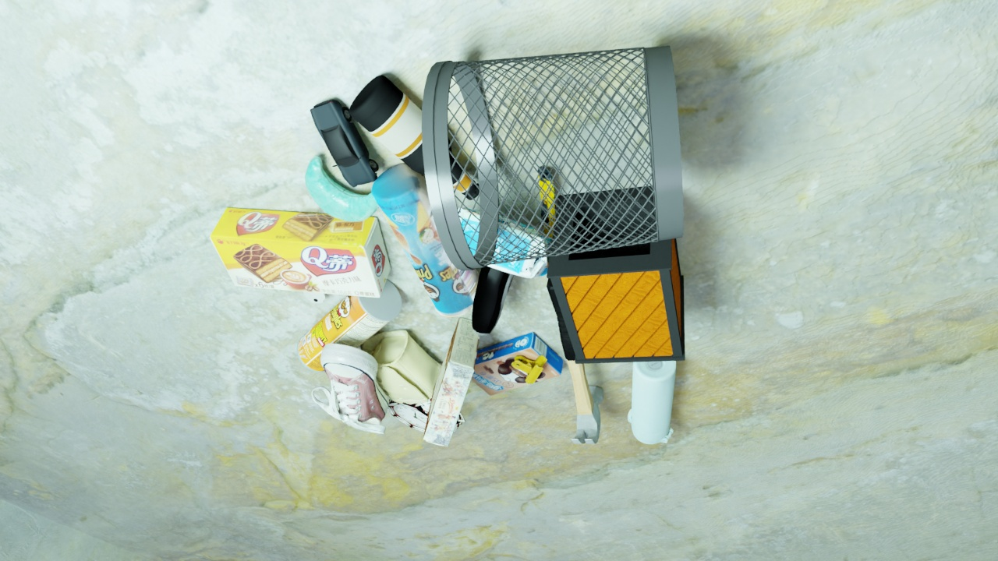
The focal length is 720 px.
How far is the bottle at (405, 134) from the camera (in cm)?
84.5
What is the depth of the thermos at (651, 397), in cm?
116.6
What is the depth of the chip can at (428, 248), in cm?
96.1
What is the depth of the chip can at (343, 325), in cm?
113.8
